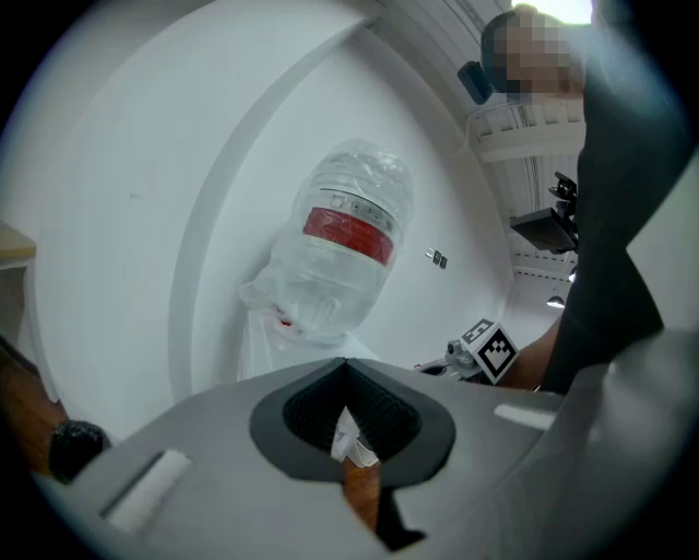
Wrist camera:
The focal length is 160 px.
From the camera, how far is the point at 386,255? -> Roughly 347 mm from the viewpoint.
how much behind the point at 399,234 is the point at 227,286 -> About 124 mm further away.
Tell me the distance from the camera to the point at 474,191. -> It's 1377 mm away.
